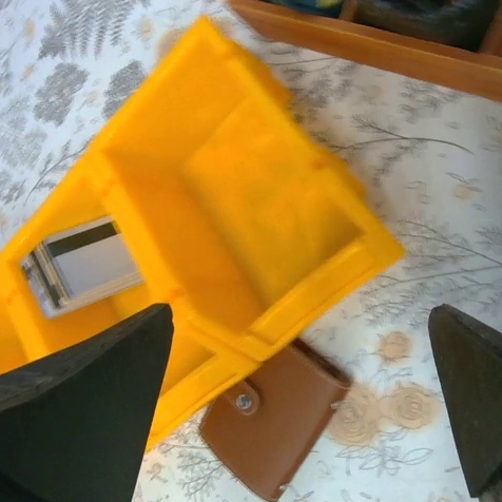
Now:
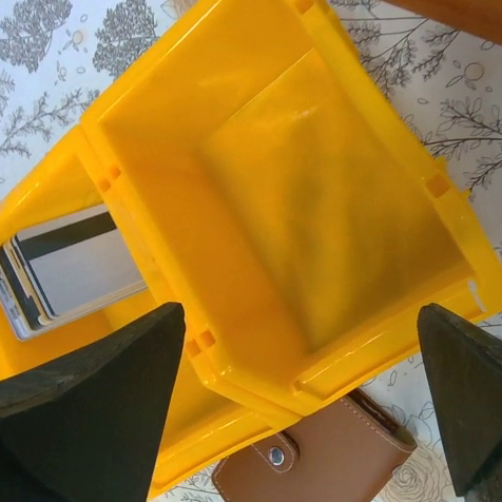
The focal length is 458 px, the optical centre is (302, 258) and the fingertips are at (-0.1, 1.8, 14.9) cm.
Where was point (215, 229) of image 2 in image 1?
[191, 226]
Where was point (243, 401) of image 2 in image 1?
[215, 349]
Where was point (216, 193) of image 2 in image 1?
[194, 202]
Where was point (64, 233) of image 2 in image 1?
[81, 238]
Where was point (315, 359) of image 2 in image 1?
[264, 313]
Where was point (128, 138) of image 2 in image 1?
[123, 161]
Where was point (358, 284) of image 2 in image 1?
[297, 258]
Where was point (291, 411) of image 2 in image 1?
[251, 358]
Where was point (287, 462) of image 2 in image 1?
[252, 405]
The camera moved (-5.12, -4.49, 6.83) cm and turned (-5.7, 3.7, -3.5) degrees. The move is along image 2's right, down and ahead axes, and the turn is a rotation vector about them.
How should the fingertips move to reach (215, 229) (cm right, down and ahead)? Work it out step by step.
Match in image 1: (191, 226)
Lens distortion: small
Corrected for the turn = (191, 226) rotated by (5.7, -3.7, 3.5) degrees = (161, 171)
Shift in y = 171 - 229 = -58 px
Pixels from centre = 171 - 258 = -87 px
Depth = (focal length * move down - pixels from centre * move ahead) / shift = (458 * (-4.49) - (-87) * 6.83) / (-58) = (-2056.42 - (-594.21)) / (-58) = -1462.21 / (-58) = 25.2 cm
Right of the camera = (x - centre x) * depth / focal length = (215 - 302) * 25.2 / 458 = -4.8 cm
Down from the camera = (y - centre y) * depth / focal length = (229 - 258) * 25.2 / 458 = -1.6 cm
Offset = (right, down, depth) - fingertips = (-4.8, -1.6, 25.2) - (-0.1, 1.8, 14.9) = (-4.7, -3.4, 10.3) cm
Between the fingers? no
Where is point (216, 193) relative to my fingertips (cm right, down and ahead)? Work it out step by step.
Match in image 1: (194, 202)
Lens distortion: small
Corrected for the turn = (194, 202) rotated by (5.7, -3.7, 3.5) degrees = (165, 146)
Shift in x = 165 - 216 = -51 px
Pixels from centre = 165 - 302 = -137 px
Depth = (focal length * move right - pixels from centre * move ahead) / shift = (458 * (-5.12) - (-137) * 6.83) / (-51) = (-2344.96 - (-935.71)) / (-51) = -1409.25 / (-51) = 27.6 cm
Right of the camera = (x - centre x) * depth / focal length = (216 - 302) * 27.6 / 458 = -5.2 cm
Down from the camera = (y - centre y) * depth / focal length = (193 - 258) * 27.6 / 458 = -3.9 cm
Offset = (right, down, depth) - fingertips = (-5.2, -3.9, 27.6) - (-0.1, 1.8, 14.9) = (-5.1, -5.7, 12.7) cm
Between the fingers? no
